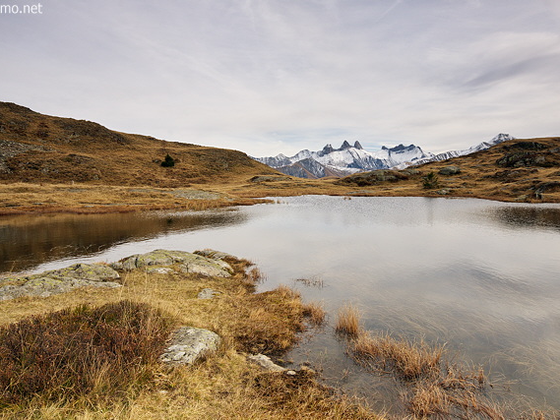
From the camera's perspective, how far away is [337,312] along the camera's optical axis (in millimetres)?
13505

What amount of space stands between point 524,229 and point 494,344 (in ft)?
106

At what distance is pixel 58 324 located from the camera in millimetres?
8261

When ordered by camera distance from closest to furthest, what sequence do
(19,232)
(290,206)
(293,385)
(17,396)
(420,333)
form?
1. (17,396)
2. (293,385)
3. (420,333)
4. (19,232)
5. (290,206)

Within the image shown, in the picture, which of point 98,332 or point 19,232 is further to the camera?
point 19,232

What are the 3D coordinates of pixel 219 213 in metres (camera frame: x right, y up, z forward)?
(-11.06, -0.78, 50.98)

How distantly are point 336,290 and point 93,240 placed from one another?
2616 centimetres

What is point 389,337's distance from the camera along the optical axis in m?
10.4

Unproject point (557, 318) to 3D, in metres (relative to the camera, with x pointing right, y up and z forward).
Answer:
(13.73, -5.36, 12.67)

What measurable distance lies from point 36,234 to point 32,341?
101 feet

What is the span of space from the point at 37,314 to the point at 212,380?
7.01 metres

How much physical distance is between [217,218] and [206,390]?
130 feet

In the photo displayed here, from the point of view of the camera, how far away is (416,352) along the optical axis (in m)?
9.09

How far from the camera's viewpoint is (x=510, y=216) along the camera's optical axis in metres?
43.0

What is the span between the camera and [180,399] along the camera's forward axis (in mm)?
6451

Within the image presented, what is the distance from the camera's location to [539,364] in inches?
363

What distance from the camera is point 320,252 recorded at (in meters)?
25.3

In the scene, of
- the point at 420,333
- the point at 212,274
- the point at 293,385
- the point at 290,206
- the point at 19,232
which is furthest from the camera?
the point at 290,206

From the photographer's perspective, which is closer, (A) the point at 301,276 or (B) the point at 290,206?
(A) the point at 301,276

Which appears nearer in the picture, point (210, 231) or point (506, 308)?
point (506, 308)

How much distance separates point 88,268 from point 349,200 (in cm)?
6865

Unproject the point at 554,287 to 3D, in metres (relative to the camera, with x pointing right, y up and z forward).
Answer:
(17.36, -4.93, 16.20)

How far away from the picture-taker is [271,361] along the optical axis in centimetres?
922
